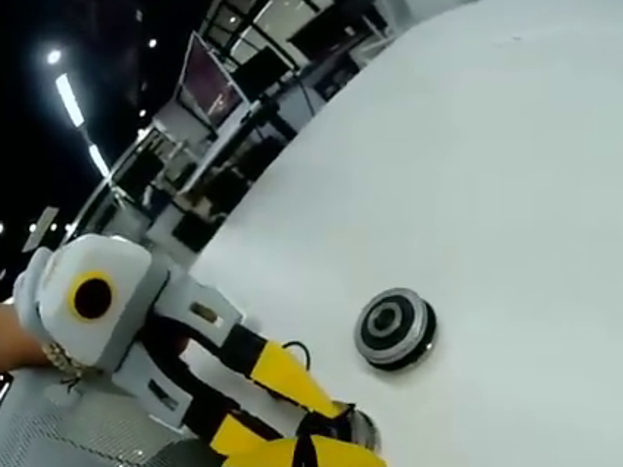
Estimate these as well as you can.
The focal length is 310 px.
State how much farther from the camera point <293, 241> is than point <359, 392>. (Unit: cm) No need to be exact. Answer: 18 centimeters
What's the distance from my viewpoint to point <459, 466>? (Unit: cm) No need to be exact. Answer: 9 centimeters
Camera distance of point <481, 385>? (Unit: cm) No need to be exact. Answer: 11 centimeters
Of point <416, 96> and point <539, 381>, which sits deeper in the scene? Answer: point <416, 96>
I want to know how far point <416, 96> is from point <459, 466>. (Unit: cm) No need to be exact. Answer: 42 centimeters
